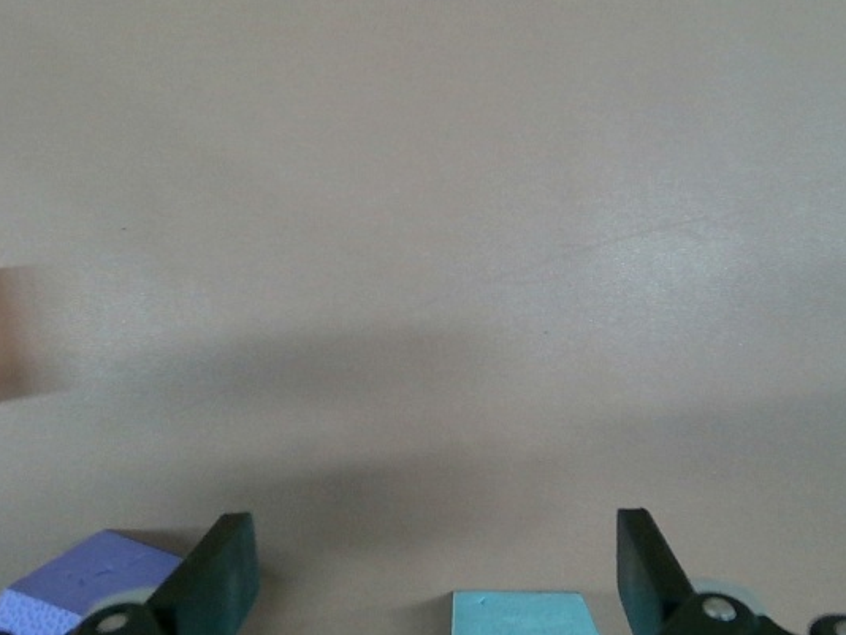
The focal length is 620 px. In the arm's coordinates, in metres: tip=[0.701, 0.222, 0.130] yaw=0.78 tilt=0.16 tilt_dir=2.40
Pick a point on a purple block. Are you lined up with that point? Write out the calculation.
Purple block: at (111, 566)
Going straight down, the gripper lands at: (456, 431)
Gap right in the picture ≈ -0.152 m
Gap up in the picture ≈ -0.053 m
Picture right, in the arm's axes = (cos(yaw), sin(yaw)) = (cos(0.78), sin(0.78)) = (0.711, 0.703)
Picture up, in the arm's axes = (-sin(yaw), cos(yaw)) = (-0.703, 0.711)
Move = gap right × picture right + gap up × picture up = -0.152 × (0.711, 0.703) + (-0.053) × (-0.703, 0.711) = (-0.071, -0.145) m
Target = tip + move = (0.701, 0.222) + (-0.071, -0.145) = (0.630, 0.077) m
Length of the move = √((-0.071)² + (-0.145)²) = 0.161 m
Lined up (within 0.02 m)? 0.161 ≥ 0.02, so no
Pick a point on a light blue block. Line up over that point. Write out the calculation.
Light blue block: at (504, 632)
Going straight down, the gripper lands at: (456, 431)
Gap right in the picture ≈ 0.021 m
Gap up in the picture ≈ -0.080 m
Picture right, in the arm's axes = (cos(yaw), sin(yaw)) = (cos(0.78), sin(0.78)) = (0.711, 0.703)
Picture up, in the arm's axes = (-sin(yaw), cos(yaw)) = (-0.703, 0.711)
Move = gap right × picture right + gap up × picture up = 0.021 × (0.711, 0.703) + (-0.080) × (-0.703, 0.711) = (0.071, -0.042) m
Target = tip + move = (0.701, 0.222) + (0.071, -0.042) = (0.772, 0.180) m
Length of the move = √(0.071² + (-0.042)²) = 0.082 m
Lined up before the move (within 0.02 m)? 0.082 ≥ 0.02, so no
